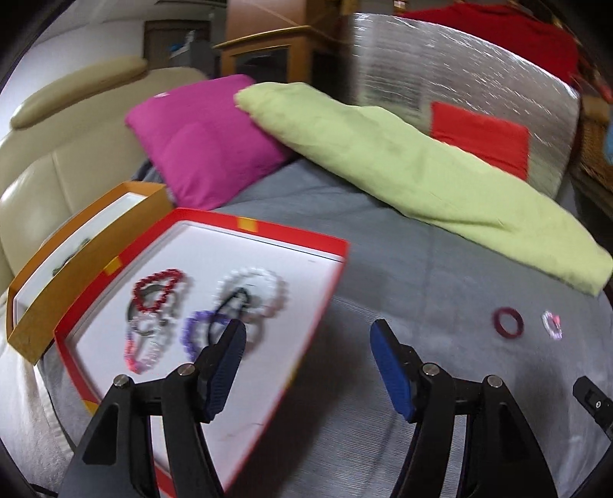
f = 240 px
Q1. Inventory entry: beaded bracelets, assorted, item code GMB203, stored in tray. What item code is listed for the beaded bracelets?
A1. GMB203

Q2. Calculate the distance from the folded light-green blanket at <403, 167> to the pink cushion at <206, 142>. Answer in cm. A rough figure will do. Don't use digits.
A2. Thirty-four centimetres.

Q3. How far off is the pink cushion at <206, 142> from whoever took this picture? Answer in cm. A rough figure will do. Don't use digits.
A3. Thirty-five centimetres.

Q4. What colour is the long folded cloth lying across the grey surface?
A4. The folded cloth is a pale yellow-green.

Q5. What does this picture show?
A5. A gripper's dark jaws are over a grey fabric surface with a tray of bracelets, a few more loose bracelets, a pillow and a long folded cloth.

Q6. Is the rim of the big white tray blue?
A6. No, it's red.

